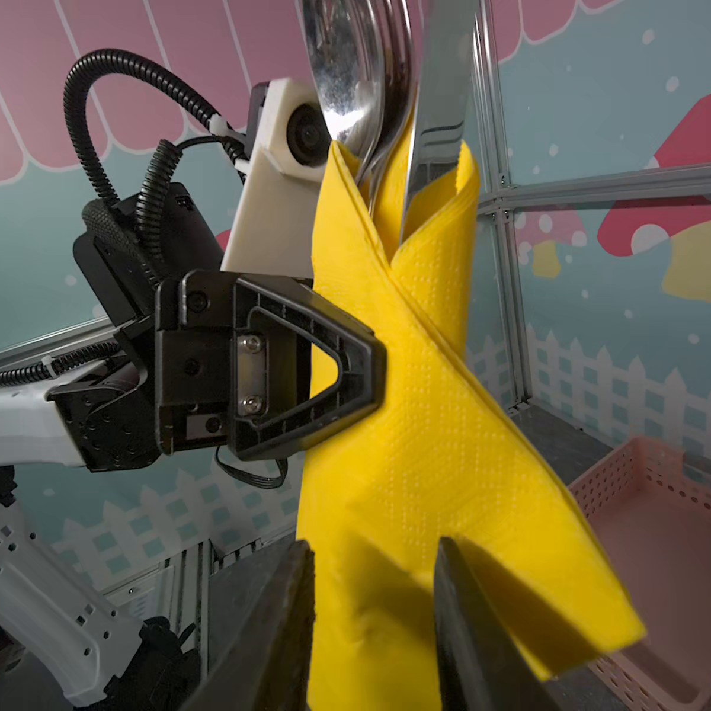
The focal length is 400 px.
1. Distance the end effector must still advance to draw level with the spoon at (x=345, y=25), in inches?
3.2 inches
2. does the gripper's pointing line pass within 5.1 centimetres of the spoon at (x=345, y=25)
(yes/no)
no
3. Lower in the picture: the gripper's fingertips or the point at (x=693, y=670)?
the point at (x=693, y=670)
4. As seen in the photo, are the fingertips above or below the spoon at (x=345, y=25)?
below
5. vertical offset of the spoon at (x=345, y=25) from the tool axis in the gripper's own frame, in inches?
4.4 inches up
